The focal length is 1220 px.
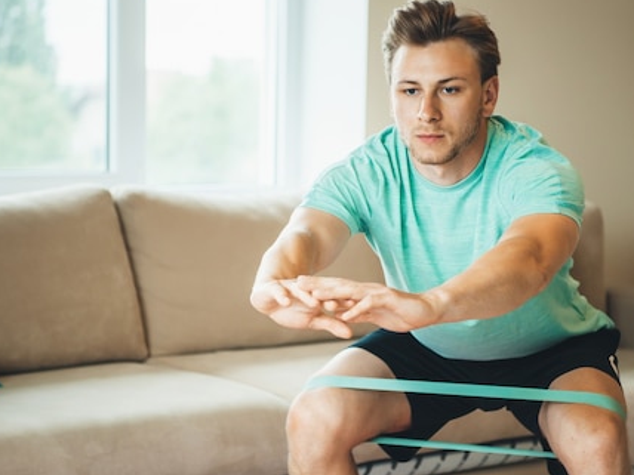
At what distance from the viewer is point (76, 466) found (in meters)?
2.44

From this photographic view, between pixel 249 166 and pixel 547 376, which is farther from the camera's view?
pixel 249 166

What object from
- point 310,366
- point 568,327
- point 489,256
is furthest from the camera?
point 310,366

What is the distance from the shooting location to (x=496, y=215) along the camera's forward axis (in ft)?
8.10

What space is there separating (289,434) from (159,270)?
101cm

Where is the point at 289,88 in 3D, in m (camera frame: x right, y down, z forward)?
(-0.09, -0.52, 4.23)

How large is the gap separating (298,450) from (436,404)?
326 millimetres

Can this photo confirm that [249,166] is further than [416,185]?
Yes

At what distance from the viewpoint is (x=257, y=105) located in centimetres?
425

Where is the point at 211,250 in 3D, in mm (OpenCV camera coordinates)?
(-294, 37, 3382)

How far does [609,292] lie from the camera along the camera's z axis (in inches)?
157

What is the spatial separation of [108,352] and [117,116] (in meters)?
0.94

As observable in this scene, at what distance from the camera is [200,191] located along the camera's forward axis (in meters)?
4.03

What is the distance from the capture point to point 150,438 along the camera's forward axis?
2.55 metres

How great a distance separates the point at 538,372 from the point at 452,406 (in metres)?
0.19

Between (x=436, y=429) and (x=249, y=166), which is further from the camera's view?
(x=249, y=166)

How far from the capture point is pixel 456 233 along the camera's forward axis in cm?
251

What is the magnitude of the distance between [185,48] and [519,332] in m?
1.93

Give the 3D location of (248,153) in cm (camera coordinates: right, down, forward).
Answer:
(-24, -29, 423)

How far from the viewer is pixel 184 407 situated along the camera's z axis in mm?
2674

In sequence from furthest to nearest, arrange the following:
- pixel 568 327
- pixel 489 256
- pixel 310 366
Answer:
pixel 310 366 > pixel 568 327 > pixel 489 256

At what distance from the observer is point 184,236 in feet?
11.0

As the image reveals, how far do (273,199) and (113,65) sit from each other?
0.68 metres
